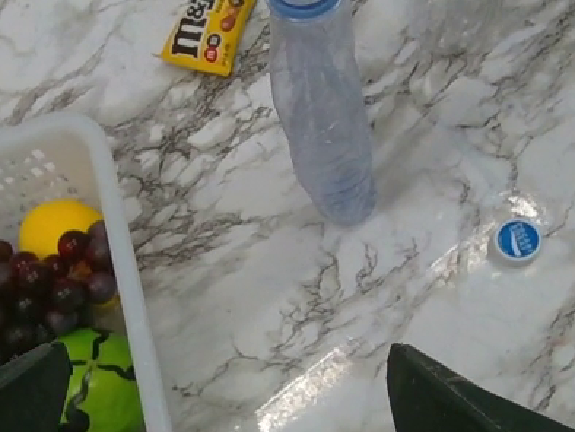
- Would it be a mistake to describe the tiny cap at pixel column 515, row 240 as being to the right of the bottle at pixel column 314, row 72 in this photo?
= no
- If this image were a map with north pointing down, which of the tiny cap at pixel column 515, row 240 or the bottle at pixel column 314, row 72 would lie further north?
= the tiny cap
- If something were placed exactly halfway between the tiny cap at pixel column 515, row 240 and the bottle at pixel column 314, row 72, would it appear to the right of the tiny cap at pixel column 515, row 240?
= no
